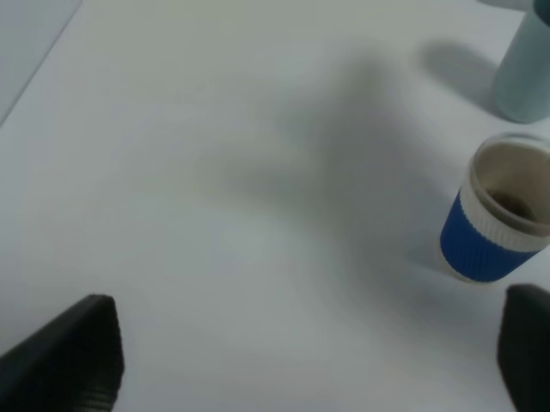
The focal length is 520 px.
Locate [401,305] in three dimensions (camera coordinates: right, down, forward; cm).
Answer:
(10.3, 8.3, 42.2)

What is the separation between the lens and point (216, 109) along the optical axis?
0.548 meters

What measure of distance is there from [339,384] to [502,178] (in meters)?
0.192

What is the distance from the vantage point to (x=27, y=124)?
534mm

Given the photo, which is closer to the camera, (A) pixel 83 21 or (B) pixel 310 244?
(B) pixel 310 244

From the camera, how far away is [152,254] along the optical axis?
0.448 metres

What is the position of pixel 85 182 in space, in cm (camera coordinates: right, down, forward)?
(-17.6, -1.9, 49.2)

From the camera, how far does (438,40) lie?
2.020 feet

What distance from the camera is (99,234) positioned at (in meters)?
0.458

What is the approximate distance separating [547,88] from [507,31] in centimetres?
16.6

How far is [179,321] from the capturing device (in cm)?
41.3

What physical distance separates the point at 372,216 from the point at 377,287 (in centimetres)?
7.0

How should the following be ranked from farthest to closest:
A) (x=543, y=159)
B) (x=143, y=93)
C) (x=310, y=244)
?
(x=143, y=93), (x=310, y=244), (x=543, y=159)

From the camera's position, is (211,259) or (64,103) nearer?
(211,259)

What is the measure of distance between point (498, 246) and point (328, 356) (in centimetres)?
14.7

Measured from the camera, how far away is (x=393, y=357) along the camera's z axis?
39.8cm

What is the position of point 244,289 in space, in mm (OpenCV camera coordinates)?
(-24, 71, 429)

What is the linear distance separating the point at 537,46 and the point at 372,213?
207 mm

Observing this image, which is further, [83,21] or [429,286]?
[83,21]

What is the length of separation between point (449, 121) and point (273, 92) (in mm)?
186

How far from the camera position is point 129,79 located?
0.573m

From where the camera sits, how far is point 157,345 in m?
0.402

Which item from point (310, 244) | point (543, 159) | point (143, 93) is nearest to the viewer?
point (543, 159)
